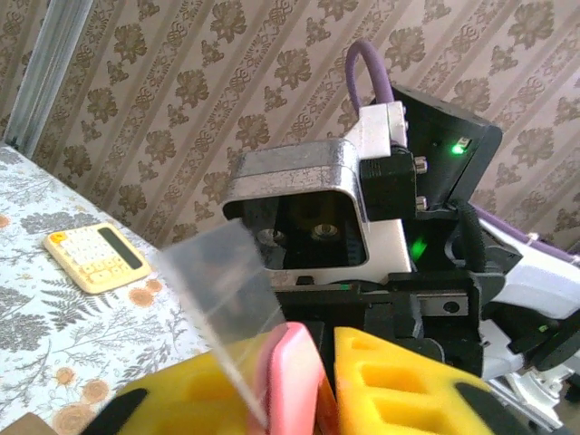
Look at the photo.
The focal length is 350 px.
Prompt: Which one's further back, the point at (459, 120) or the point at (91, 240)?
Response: the point at (91, 240)

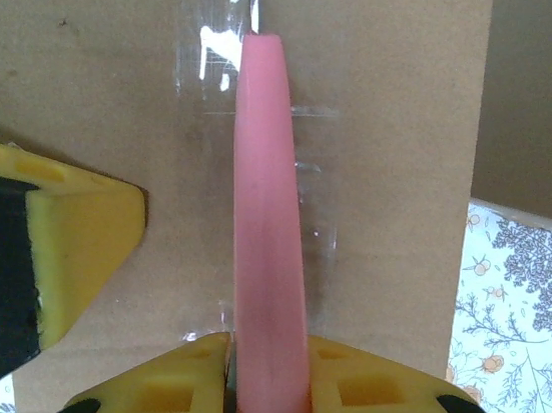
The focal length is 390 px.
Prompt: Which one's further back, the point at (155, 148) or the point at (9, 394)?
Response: the point at (9, 394)

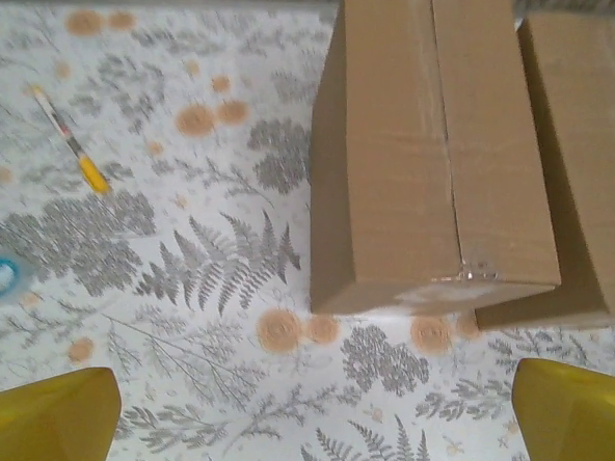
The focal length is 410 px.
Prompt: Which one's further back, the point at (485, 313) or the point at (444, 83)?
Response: the point at (485, 313)

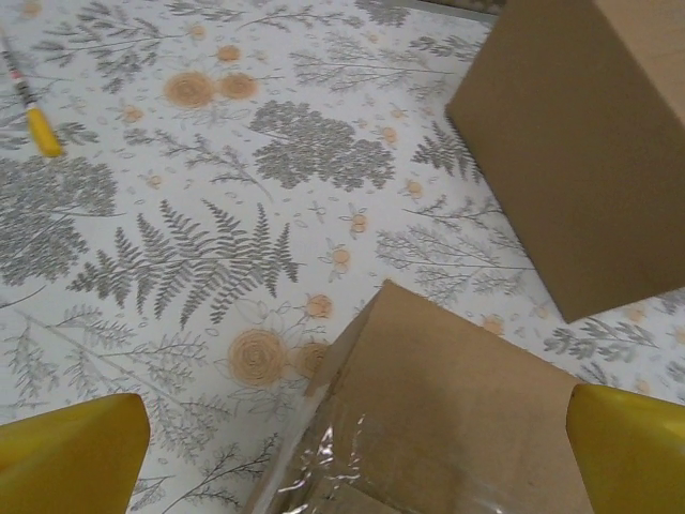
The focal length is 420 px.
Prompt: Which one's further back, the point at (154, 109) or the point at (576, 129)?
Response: the point at (154, 109)

